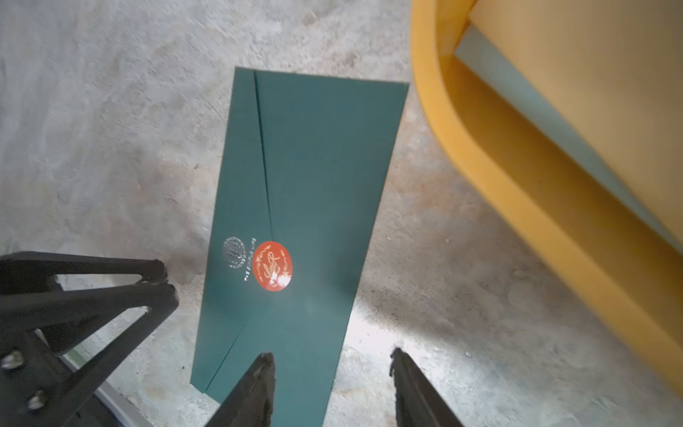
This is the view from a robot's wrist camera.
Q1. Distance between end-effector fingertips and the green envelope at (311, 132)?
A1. 11.5 centimetres in a straight line.

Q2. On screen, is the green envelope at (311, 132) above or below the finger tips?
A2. In the 2D image, the green envelope at (311, 132) is above the finger tips.

